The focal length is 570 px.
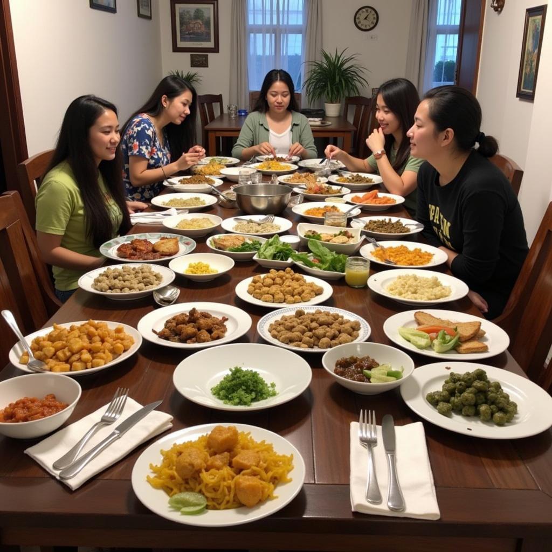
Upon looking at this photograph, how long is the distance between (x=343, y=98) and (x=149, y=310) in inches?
243

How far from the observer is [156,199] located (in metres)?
2.79

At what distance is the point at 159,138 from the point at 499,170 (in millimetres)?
2088

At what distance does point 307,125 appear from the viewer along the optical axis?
173 inches

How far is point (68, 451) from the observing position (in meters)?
1.00

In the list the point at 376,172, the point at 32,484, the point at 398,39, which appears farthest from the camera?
the point at 398,39

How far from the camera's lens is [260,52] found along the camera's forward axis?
7180 mm

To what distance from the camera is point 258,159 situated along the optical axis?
3889 mm

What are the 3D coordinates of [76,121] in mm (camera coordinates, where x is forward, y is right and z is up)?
(2205, -771, 598)

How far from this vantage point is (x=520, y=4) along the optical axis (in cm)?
417

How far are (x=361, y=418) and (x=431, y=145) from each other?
4.61ft

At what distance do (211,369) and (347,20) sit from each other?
677 centimetres

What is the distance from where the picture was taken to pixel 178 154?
3.69 m

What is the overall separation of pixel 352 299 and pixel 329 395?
1.81 ft

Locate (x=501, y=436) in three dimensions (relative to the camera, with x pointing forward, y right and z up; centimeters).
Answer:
(104, 41, -29)

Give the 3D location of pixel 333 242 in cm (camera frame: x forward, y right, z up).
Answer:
(207, 21, 12)

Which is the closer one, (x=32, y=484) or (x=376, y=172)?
(x=32, y=484)

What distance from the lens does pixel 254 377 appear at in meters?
1.17

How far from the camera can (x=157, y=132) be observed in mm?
3404

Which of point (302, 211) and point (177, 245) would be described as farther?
point (302, 211)

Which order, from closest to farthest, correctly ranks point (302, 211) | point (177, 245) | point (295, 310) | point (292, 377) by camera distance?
point (292, 377) < point (295, 310) < point (177, 245) < point (302, 211)

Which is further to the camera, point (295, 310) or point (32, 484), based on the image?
point (295, 310)

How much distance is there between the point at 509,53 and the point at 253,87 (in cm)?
370
